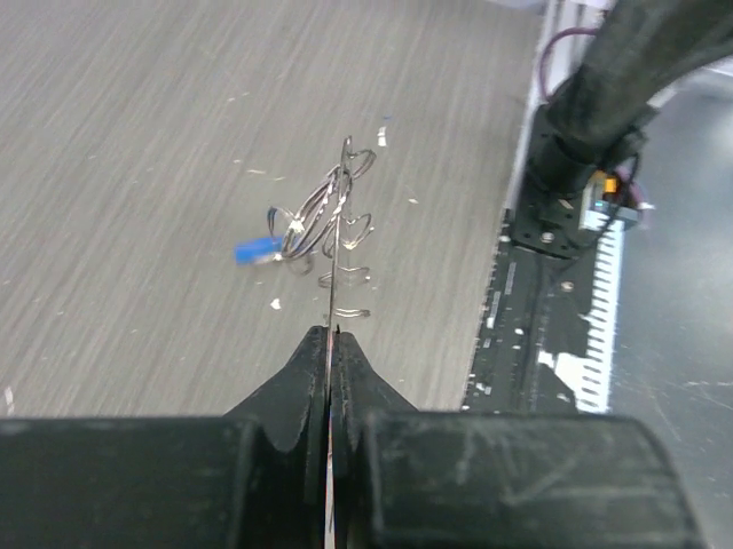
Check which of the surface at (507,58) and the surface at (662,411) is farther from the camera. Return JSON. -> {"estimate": "surface at (507,58)"}
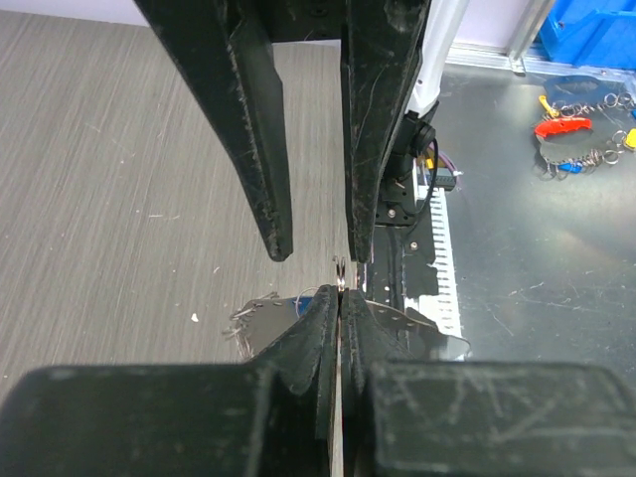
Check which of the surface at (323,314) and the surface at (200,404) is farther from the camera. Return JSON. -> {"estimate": "surface at (323,314)"}
